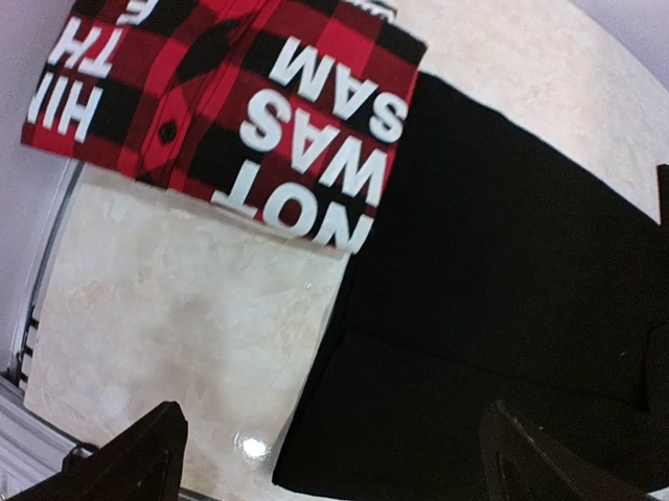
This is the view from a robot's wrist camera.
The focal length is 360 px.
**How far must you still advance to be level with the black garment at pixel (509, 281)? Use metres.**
0.19

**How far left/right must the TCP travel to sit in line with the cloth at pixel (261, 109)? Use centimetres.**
left by 4

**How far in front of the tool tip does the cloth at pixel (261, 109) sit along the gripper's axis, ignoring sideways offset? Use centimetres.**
16

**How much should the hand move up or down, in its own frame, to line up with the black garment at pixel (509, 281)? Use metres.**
down by 0.07

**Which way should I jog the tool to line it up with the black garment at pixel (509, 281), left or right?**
right

